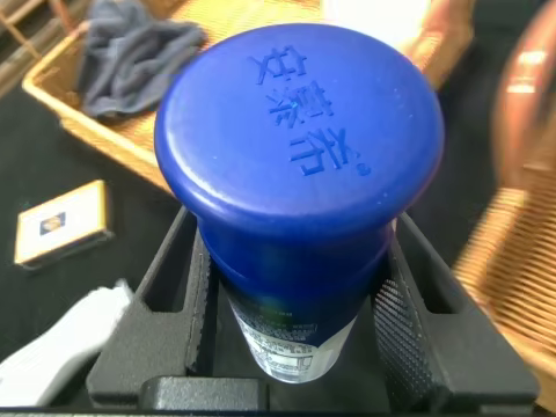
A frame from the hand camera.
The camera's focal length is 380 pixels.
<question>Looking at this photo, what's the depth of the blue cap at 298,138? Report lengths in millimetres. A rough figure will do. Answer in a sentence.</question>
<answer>The photo places the blue cap at 298,138 at a depth of 66 millimeters.</answer>
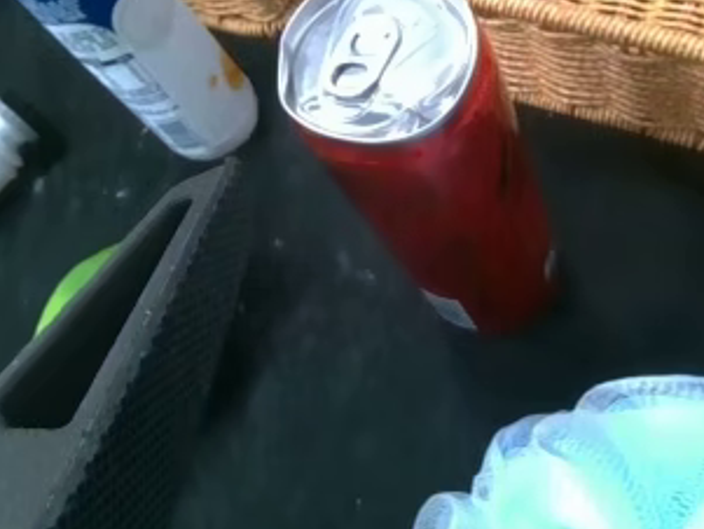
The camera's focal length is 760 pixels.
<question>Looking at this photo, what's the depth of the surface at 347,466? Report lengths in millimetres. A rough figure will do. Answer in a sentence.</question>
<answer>The photo places the surface at 347,466 at a depth of 294 millimeters.</answer>
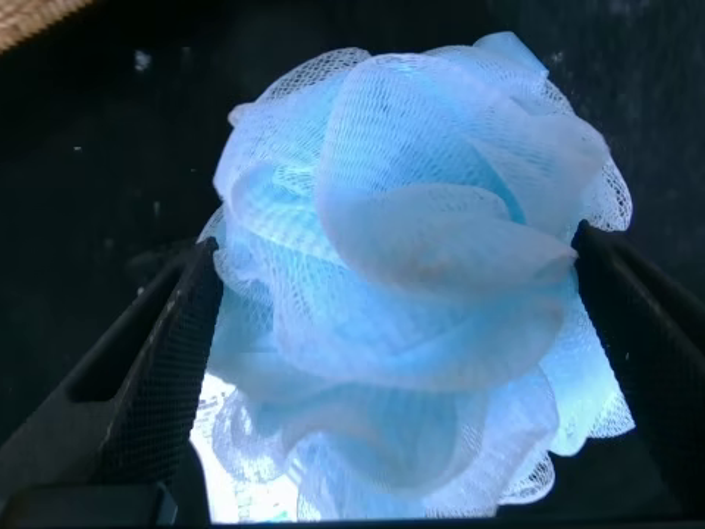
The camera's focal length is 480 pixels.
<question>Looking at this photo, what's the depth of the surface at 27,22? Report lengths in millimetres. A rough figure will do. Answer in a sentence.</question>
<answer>The photo places the surface at 27,22 at a depth of 147 millimeters.</answer>
